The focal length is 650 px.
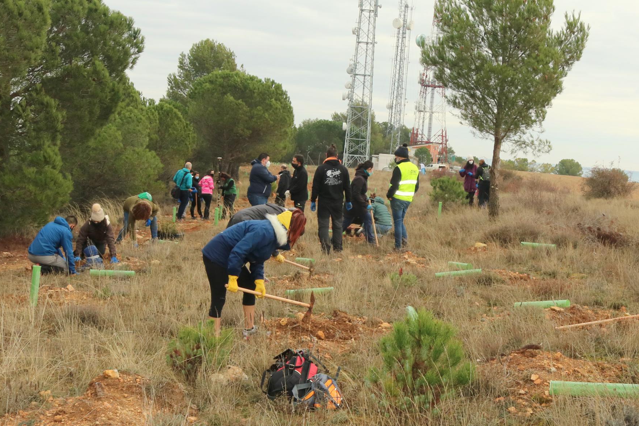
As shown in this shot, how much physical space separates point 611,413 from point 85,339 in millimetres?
4436

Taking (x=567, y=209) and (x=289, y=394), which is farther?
(x=567, y=209)

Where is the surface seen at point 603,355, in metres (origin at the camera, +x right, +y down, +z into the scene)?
(2.53, 1.27, 5.52)

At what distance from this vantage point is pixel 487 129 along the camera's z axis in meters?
16.9

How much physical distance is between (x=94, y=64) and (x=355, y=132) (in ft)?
93.6

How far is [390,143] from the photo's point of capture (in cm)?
6172

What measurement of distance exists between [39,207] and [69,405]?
9.10 meters

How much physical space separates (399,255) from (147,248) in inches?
184

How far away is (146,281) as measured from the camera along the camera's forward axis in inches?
359

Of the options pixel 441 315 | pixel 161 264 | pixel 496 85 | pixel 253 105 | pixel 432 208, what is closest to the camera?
pixel 441 315

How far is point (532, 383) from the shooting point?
4.84 metres

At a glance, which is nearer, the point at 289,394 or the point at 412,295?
the point at 289,394

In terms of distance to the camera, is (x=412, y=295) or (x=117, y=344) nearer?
(x=117, y=344)

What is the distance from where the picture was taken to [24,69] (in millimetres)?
12614

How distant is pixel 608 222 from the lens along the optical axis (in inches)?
497

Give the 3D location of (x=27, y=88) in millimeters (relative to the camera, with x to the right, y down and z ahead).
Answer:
(-5733, -2468, 13829)

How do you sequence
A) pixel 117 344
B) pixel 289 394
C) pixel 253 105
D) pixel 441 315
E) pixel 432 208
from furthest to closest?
pixel 253 105 → pixel 432 208 → pixel 441 315 → pixel 117 344 → pixel 289 394

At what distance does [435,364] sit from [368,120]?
33.6 metres

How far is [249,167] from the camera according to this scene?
42.5 m

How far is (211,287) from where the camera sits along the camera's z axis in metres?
6.25

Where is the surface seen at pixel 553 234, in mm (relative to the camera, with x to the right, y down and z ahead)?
(4606, 426, 12377)

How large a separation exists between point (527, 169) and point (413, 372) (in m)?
51.4

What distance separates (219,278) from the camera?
19.7ft
